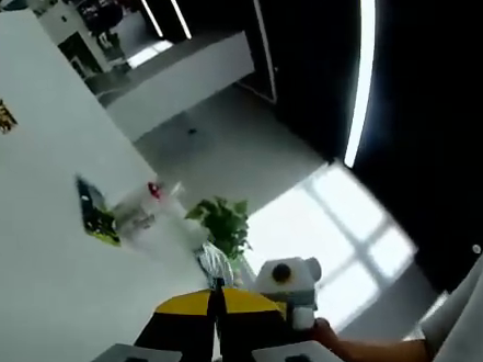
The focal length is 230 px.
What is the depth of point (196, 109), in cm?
404.0
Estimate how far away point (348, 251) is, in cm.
223.8
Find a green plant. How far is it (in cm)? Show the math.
Position in the image: (225, 221)
Endpoints: (206, 200), (246, 238)
Size in pixels = √((246 − 206)² + (238 − 200)²) = 55 px
Physical size ≈ 31.1 cm
Distance from the camera = focal length × physical size / size in pixels = 230 × 31.1 / 55 = 130.1 cm
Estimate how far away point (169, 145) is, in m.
3.71
